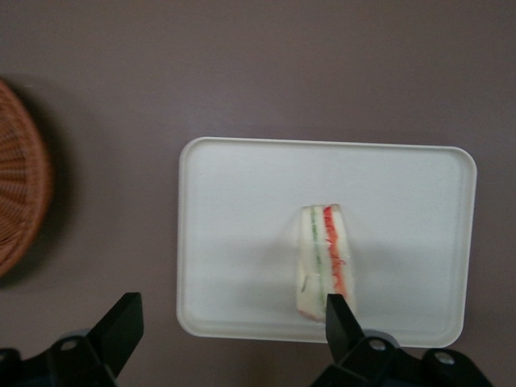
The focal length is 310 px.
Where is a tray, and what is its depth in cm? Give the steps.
Location: (241, 201)
Edge pixels: (177, 239), (469, 250)
Apparent size = sqrt((469 - 177)**2 + (250 - 239)**2) = 292 px
Physical size ~ 38.2 cm
Distance = focal length * physical size / apparent size = 310 * 38.2 / 292 = 40.6 cm
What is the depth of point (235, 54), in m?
0.40
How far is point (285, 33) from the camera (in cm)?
39.6
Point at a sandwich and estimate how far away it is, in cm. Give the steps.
Location: (322, 258)
Edge pixels: (297, 263), (351, 263)
Apparent size = 351 - 297 = 54 px
Physical size ~ 6.9 cm
Distance = focal length * physical size / apparent size = 310 * 6.9 / 54 = 39.6 cm
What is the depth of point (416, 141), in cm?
39.8
